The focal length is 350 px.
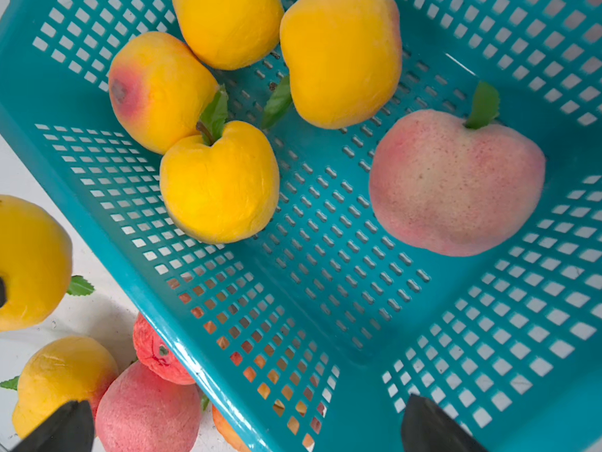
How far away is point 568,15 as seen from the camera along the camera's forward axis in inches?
7.34

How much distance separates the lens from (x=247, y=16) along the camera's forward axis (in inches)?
8.47

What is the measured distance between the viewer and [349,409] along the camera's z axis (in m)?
0.218

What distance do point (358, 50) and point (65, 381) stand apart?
28.3 centimetres

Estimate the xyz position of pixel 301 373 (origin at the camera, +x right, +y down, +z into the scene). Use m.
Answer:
(-0.001, 0.084, 0.214)

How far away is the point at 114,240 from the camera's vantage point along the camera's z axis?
177 millimetres

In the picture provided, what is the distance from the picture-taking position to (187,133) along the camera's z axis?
225 millimetres

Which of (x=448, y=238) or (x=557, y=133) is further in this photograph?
(x=557, y=133)

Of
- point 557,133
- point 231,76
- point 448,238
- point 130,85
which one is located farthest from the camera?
point 231,76

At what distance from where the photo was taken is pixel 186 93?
216 mm

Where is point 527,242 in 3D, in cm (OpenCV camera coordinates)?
(13.0, 0.9, 22.8)

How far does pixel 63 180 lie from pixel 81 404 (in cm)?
14.5

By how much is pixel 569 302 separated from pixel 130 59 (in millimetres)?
270

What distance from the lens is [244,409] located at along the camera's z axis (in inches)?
6.50

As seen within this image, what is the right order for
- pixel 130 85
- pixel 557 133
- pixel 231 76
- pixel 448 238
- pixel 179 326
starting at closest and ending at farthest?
pixel 179 326 < pixel 448 238 < pixel 130 85 < pixel 557 133 < pixel 231 76

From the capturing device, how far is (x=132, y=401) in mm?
219

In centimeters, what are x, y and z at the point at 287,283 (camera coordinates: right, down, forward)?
(-1.2, 4.1, 26.5)

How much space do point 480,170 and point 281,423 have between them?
0.150 metres

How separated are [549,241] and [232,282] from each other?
185 millimetres

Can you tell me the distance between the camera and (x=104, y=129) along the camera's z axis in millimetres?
250

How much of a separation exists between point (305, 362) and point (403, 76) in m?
0.192

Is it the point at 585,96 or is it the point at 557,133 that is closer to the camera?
the point at 585,96

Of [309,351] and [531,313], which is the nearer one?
[531,313]
